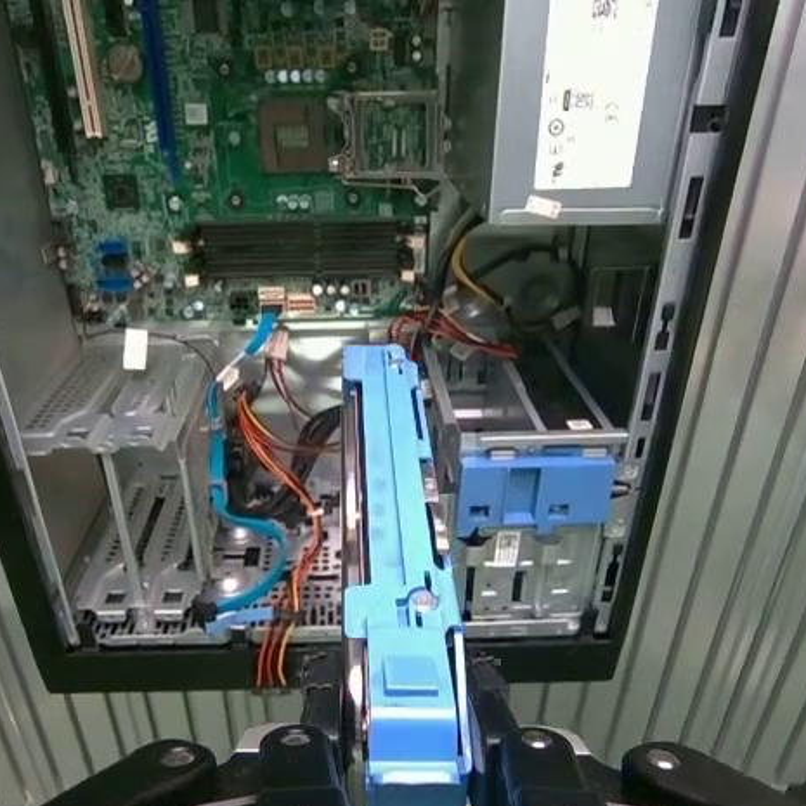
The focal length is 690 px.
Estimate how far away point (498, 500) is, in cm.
36.4
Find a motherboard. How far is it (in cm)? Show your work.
Position in the image: (241, 148)
Opposite edges: (42, 162), (439, 162)
Size in pixels = 439 - 42 = 397 px
Actual size ≈ 24.5 cm
Distance from the camera = focal length * actual size / size in pixels = 690 * 24.5 / 397 = 42.6 cm
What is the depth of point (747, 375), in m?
0.521
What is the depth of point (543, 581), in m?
0.405
